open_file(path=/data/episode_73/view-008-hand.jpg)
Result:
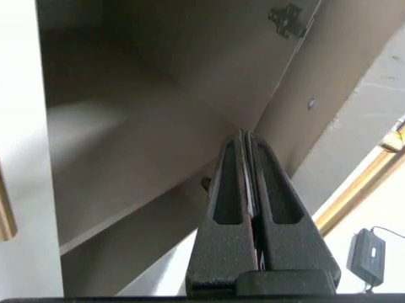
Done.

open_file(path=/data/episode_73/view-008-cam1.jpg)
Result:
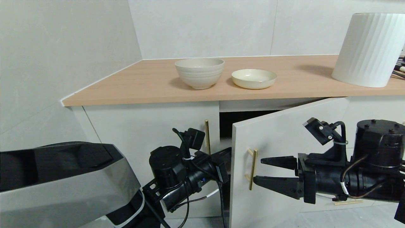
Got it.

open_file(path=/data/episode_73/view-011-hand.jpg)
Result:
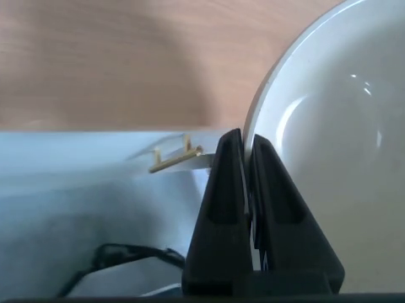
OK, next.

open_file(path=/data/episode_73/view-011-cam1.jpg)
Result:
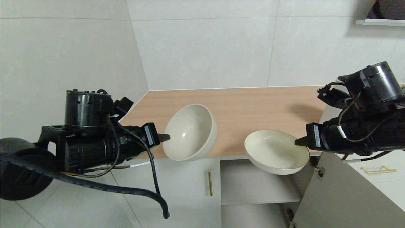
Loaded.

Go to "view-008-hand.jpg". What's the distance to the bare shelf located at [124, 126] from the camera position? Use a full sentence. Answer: The bare shelf located at [124, 126] appears at a camera distance of 47.3 centimeters.
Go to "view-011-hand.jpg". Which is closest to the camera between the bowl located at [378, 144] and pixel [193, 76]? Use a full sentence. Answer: Between pixel [193, 76] and the bowl located at [378, 144], the nearer to the camera turns out to be the bowl located at [378, 144].
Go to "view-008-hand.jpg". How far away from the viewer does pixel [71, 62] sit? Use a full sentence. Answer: Seen from the camera, pixel [71, 62] lies at a depth of 57.2 centimeters.
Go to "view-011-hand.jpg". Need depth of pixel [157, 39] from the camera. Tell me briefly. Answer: The picture puts pixel [157, 39] at a depth of 20.2 centimeters.
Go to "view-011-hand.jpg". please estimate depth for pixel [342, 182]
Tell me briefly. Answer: In camera coordinates, pixel [342, 182] has a depth of 16.8 centimeters.
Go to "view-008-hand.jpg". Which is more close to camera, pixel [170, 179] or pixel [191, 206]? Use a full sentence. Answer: Comparing how far pixel [170, 179] and pixel [191, 206] are from the camera, the nearer is pixel [170, 179].
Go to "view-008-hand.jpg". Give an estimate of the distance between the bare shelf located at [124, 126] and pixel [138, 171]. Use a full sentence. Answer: The straight-line distance between the bare shelf located at [124, 126] and pixel [138, 171] is 10.2 centimeters.
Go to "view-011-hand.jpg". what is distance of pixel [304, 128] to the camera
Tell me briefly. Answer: The z-distance from the camera to pixel [304, 128] is 16.0 centimeters.
